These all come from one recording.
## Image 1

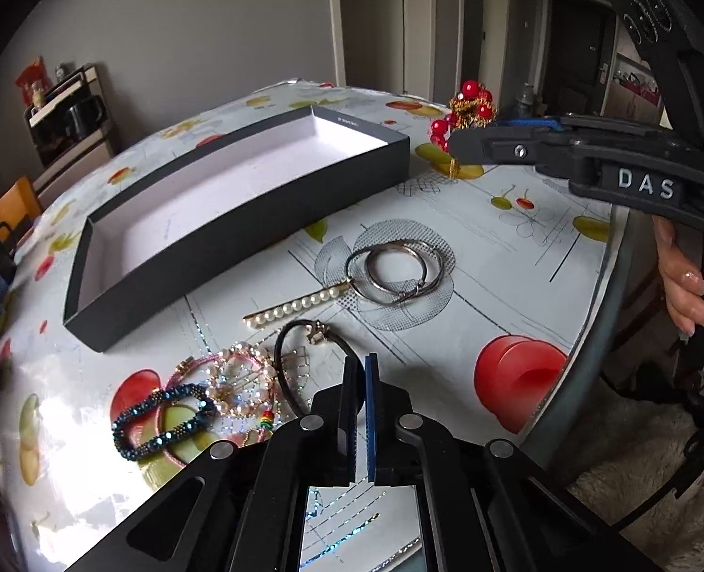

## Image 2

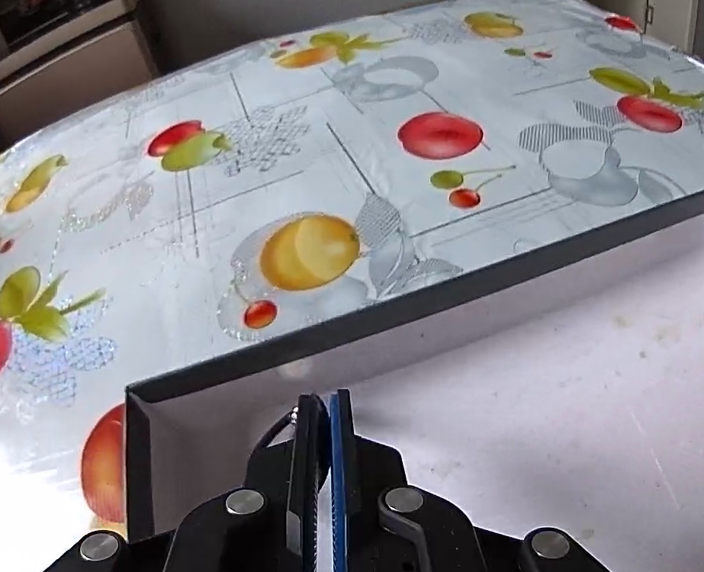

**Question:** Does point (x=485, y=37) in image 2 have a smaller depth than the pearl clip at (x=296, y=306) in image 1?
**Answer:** No

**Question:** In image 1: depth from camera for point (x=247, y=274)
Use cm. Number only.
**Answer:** 18.5

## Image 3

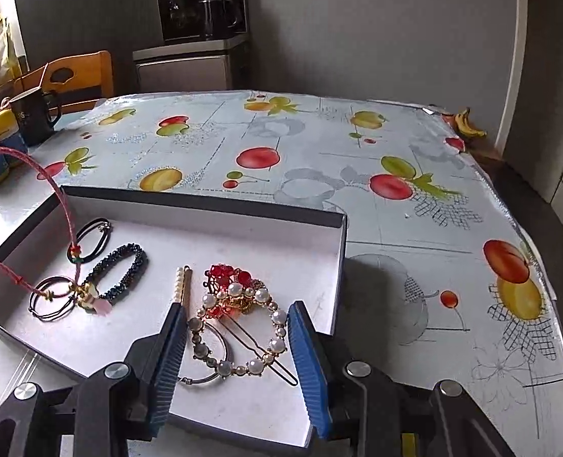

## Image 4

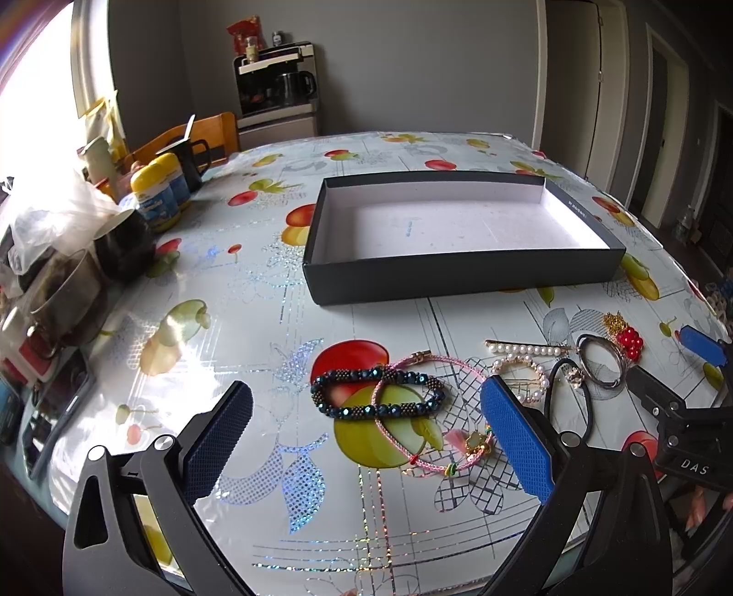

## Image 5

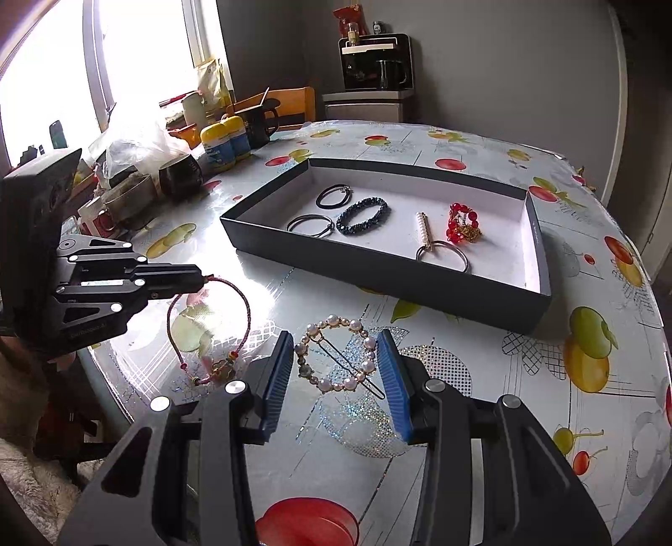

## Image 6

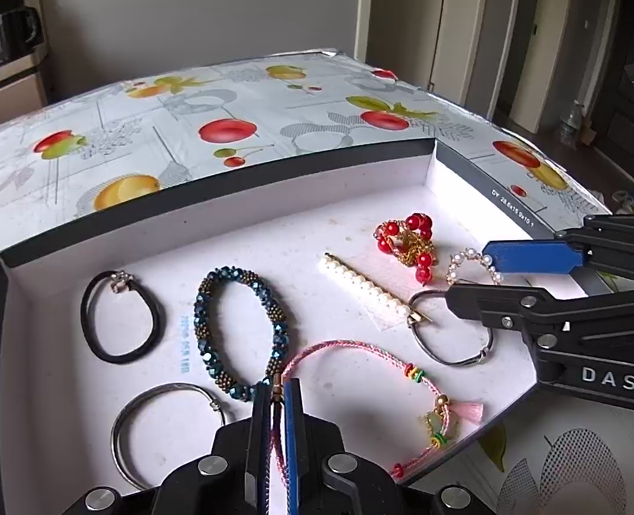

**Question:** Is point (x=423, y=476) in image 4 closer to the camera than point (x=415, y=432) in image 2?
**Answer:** Yes

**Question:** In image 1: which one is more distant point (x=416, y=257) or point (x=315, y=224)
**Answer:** point (x=315, y=224)

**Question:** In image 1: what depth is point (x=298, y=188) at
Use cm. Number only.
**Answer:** 18.2

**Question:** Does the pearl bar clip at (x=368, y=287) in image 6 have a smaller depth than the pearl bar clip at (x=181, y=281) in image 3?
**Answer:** Yes

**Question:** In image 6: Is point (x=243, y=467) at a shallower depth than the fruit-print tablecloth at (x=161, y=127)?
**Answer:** Yes

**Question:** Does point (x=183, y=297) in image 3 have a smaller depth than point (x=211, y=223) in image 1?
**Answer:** No

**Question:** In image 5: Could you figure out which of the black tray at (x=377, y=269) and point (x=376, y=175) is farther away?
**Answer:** point (x=376, y=175)

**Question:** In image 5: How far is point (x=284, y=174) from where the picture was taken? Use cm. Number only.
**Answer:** 30.7

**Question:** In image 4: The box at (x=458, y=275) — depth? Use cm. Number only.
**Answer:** 19.7

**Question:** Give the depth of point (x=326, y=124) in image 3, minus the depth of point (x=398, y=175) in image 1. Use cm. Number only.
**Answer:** 24.5

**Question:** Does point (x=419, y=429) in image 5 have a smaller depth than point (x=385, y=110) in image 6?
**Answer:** Yes

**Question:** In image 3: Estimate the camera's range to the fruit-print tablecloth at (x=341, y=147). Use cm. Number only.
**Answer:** 41.4

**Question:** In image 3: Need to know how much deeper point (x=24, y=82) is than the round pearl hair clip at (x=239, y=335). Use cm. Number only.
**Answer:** 45.1

